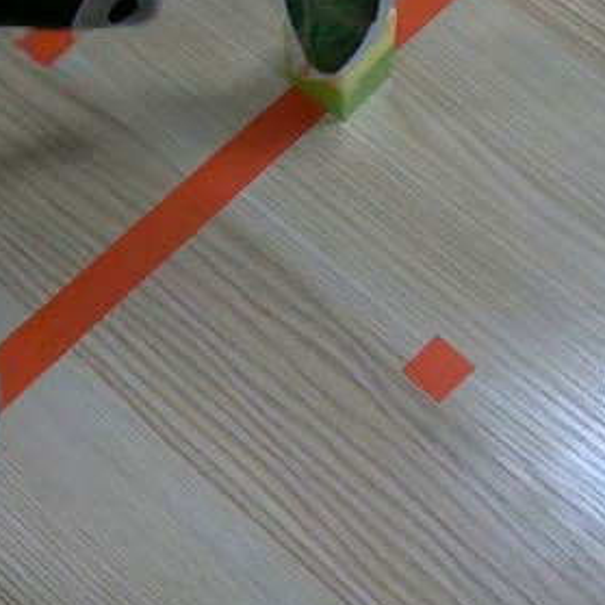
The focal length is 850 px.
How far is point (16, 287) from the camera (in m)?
0.317
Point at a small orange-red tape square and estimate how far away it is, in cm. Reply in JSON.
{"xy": [441, 369], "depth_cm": 31.7}
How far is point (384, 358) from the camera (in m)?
0.316
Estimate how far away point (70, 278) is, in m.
0.320
